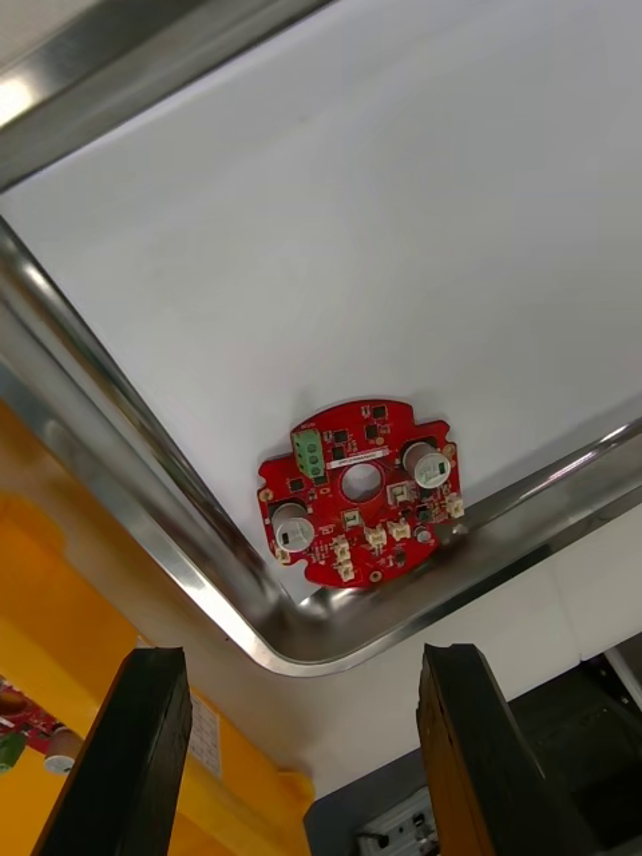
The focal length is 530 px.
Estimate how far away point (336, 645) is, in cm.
24.8
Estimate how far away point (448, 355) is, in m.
0.222
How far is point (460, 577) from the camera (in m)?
0.245
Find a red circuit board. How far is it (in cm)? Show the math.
Location: (408, 522)
Edge pixels: (260, 503), (458, 484)
Size in pixels = √((458 - 260)² + (503 - 484)²) = 199 px
Real size ≈ 9.1 cm
Distance from the camera = focal length × real size / size in pixels = 530 × 9.1 / 199 = 24.2 cm
